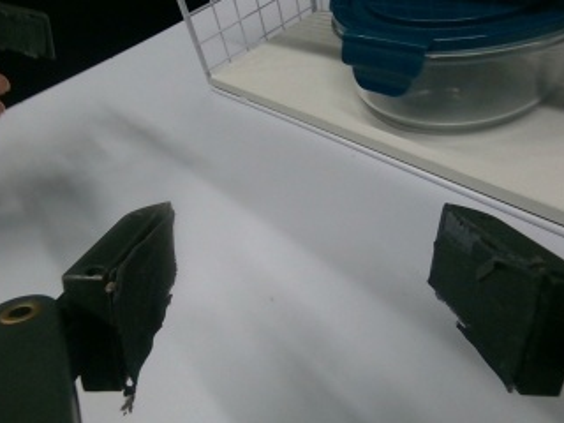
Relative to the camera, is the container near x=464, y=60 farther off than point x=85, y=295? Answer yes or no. Yes
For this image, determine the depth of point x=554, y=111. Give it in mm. ~237 mm
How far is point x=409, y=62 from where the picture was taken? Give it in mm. ~192 mm
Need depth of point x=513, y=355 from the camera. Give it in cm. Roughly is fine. ~8 cm
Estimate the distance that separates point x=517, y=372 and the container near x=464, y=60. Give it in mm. ~163 mm
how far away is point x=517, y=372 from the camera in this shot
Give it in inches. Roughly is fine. ~3 in
